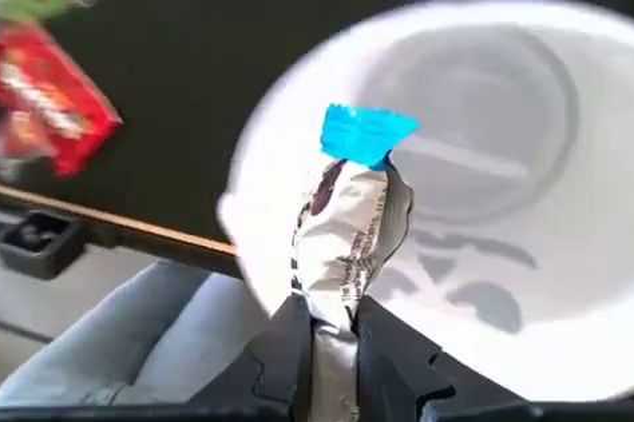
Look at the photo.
Grasp planning: width of the blue crimp near <361, 131>?
=> 1.6 centimetres.
For this image, determine the depth of the blue crimp near <361, 131>.
=> 9.2 centimetres.
